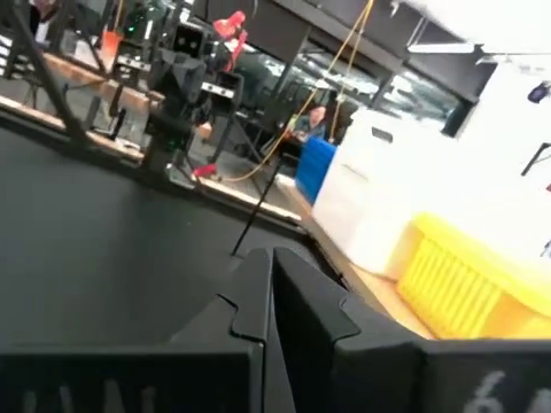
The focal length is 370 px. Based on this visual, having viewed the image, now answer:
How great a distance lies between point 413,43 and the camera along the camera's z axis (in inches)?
170.25

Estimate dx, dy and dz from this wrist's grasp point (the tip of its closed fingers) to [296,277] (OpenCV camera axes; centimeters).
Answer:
(0.3, -0.2, -2.4)

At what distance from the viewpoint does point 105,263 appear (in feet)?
1.455

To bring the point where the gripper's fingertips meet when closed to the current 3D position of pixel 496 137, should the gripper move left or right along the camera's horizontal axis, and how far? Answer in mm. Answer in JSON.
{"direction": "right", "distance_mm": 2445}

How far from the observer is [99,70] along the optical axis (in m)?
1.779

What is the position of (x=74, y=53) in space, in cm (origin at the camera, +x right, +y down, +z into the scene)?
(-102.0, -77.6, 180.5)

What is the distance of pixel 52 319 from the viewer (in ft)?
1.065

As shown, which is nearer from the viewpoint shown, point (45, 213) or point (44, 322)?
point (44, 322)

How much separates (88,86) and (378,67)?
11.303ft

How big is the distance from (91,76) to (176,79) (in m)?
1.404

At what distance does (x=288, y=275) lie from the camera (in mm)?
87

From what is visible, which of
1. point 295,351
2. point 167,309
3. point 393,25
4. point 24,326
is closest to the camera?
point 295,351

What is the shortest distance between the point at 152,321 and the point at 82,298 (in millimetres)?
76

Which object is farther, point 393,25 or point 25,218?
point 393,25

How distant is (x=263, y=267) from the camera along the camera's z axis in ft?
0.295

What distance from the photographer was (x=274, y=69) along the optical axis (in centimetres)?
371.0

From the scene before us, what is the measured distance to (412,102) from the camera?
447.6 centimetres

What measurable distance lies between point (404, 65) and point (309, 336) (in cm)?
479.9

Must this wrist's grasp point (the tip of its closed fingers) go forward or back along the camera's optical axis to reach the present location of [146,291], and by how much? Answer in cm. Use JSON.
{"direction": "forward", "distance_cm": 32.9}

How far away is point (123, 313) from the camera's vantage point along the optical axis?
15.03 inches

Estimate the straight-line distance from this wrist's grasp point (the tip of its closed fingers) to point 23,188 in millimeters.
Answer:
523

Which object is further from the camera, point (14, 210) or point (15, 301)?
point (14, 210)

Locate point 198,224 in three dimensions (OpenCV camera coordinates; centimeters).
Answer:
(-15.1, 3.4, 71.7)

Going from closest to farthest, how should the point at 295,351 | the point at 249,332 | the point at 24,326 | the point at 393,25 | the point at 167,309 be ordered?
the point at 249,332 < the point at 295,351 < the point at 24,326 < the point at 167,309 < the point at 393,25

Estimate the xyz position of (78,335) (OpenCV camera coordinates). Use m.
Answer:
(-0.179, 0.117, 0.325)

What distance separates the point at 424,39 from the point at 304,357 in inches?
194.59

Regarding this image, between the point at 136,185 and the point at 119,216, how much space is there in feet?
0.551
